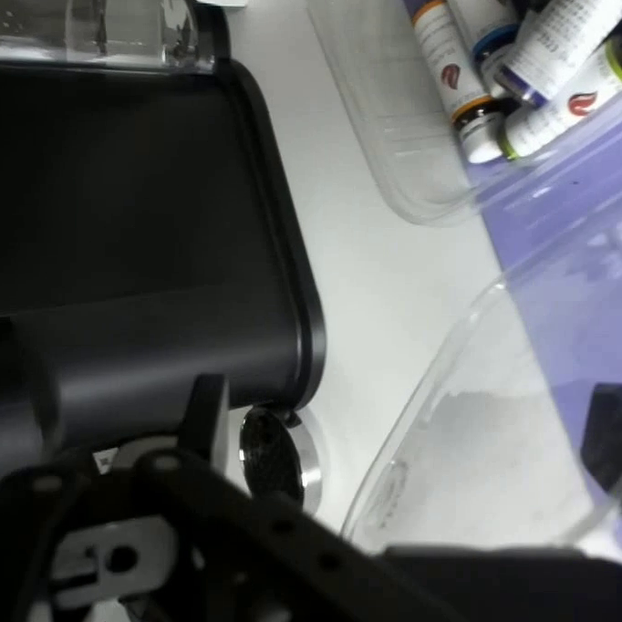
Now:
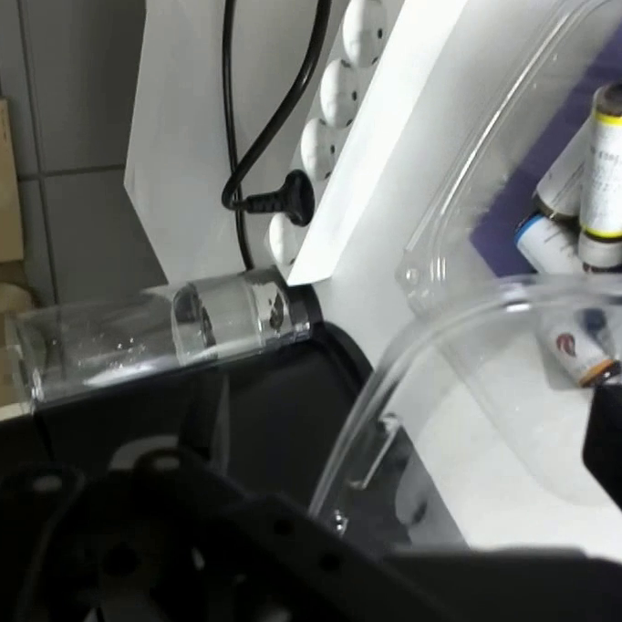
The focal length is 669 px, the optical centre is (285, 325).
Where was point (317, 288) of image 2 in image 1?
[229, 19]
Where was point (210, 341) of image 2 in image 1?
[102, 50]
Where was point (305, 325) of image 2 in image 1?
[209, 59]
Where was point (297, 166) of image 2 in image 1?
out of view
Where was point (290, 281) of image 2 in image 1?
out of view
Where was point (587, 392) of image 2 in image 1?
[459, 137]
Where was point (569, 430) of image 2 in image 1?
[433, 180]
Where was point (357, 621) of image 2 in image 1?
on the gripper
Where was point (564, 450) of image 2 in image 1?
[423, 201]
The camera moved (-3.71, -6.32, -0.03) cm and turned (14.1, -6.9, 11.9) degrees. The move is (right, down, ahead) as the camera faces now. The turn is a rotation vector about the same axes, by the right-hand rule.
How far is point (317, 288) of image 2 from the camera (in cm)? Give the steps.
Same point in image 1: (229, 19)
Lens distortion: small
With the camera's turn undone = (229, 19) rotated by (-14.1, 6.9, -11.9) degrees = (270, 210)
Parallax in y = 210 − 288 = -78 px
Pixels from centre = 210 − 325 = -115 px
Depth = (focal length × move down − pixels from centre × move ahead) / parallax = (669 × (-6.32) − (-115) × (-0.03)) / (-78) = (-4228.08 − 3.45) / (-78) = -4231.53 / (-78) = 54.3 cm
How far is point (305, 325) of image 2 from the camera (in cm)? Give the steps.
Same point in image 1: (209, 59)
Lens distortion: small
With the camera's turn undone = (209, 59) rotated by (-14.1, 6.9, -11.9) degrees = (259, 248)
Parallax in y = 248 − 325 = -77 px
Pixels from centre = 248 − 325 = -77 px
Depth = (focal length × move down − pixels from centre × move ahead) / parallax = (669 × (-6.32) − (-77) × (-0.03)) / (-77) = (-4228.08 − 2.31) / (-77) = -4230.39 / (-77) = 54.9 cm
